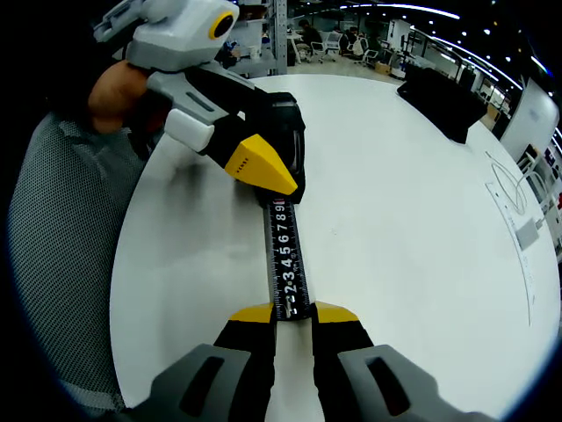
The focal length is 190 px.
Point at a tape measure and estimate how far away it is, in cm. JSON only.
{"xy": [287, 279], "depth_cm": 12.0}
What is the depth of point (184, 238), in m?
0.155
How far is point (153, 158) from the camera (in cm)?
22.8
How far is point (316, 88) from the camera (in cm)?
34.2
